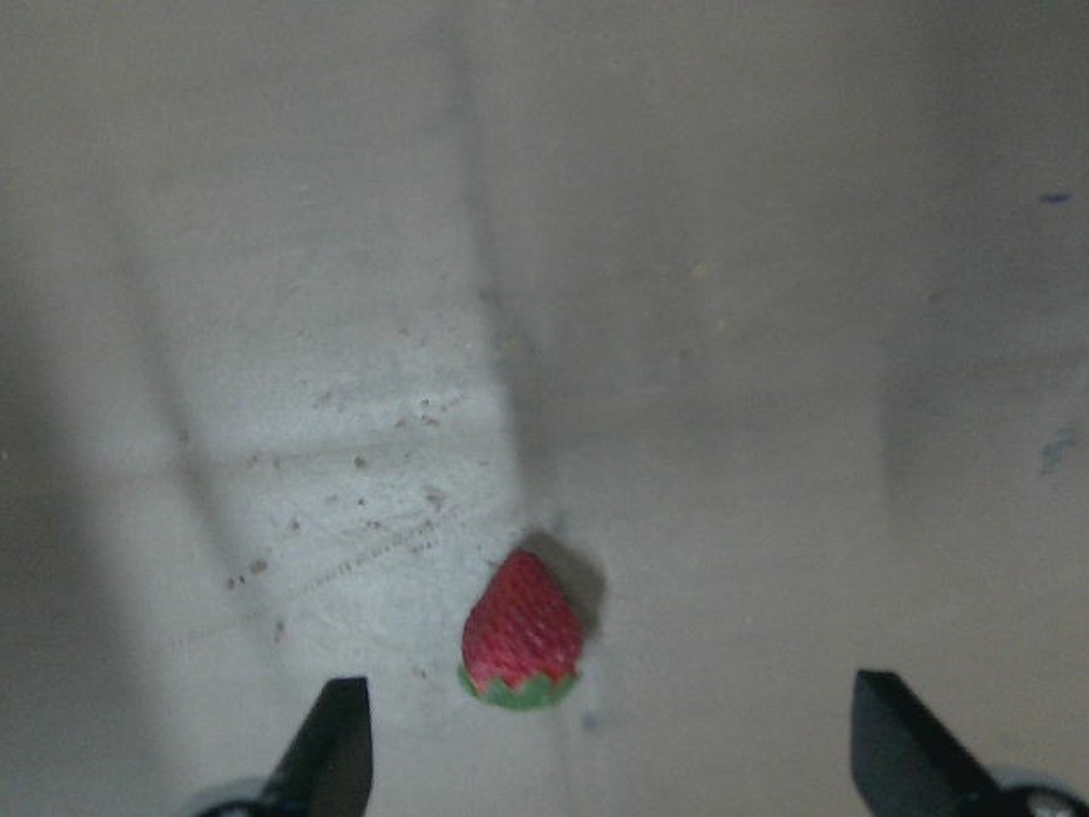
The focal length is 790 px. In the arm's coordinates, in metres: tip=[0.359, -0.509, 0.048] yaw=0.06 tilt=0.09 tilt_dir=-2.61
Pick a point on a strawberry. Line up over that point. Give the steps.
Strawberry: pixel (523, 634)
Spot straight below the gripper: (609, 606)
Gap right in the image: about -0.021 m
Gap up in the image: about 0.000 m
Image right, in the arm's axes = (cos(yaw), sin(yaw)) = (cos(0.06), sin(0.06)) = (0.998, 0.060)
Image up, in the arm's axes = (-sin(yaw), cos(yaw)) = (-0.060, 0.998)
Move = gap right * image right + gap up * image up = -0.021 * (0.998, 0.060) + 0.000 * (-0.060, 0.998) = (-0.021, -0.001) m
New position = tip + move = (0.359, -0.509) + (-0.021, -0.001) = (0.338, -0.510) m
Length of the move = sqrt((-0.021)^2 + (-0.001)^2) = 0.021 m
Lined up to begin with (within 0.02 m)? 0.021 >= 0.02, so no
